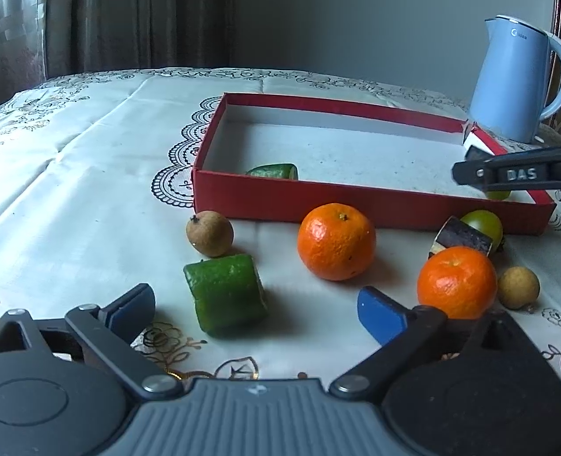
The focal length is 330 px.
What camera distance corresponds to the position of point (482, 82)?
0.506 meters

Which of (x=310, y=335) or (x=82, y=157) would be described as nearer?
(x=310, y=335)

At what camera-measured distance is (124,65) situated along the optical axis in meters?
0.756

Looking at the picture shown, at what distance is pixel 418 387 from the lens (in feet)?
0.195

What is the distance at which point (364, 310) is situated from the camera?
135mm

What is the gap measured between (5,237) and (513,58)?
0.743m

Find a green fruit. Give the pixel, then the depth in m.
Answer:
(484, 223), 0.196 m

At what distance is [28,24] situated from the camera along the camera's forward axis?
1.580ft

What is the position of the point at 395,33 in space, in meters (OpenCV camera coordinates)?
(0.446, -0.715, 1.019)

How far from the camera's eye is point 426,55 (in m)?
1.028

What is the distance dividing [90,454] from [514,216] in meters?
0.291

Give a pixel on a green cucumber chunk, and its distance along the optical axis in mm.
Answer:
(225,294), 135 mm

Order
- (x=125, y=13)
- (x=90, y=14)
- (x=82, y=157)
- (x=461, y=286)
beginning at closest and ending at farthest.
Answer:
(x=461, y=286), (x=82, y=157), (x=90, y=14), (x=125, y=13)

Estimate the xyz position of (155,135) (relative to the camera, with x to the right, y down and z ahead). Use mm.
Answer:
(-129, -96, 316)

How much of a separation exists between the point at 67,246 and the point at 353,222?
0.173 meters

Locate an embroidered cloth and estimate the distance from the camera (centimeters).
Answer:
(46,177), 23.5 centimeters

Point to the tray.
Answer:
(398, 207)

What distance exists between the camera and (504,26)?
0.416 m

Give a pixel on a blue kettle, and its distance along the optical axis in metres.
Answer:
(515, 77), 0.441 metres

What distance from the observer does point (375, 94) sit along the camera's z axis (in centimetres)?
55.2

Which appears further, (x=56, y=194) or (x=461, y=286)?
(x=56, y=194)

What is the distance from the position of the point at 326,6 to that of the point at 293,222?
3.852 feet
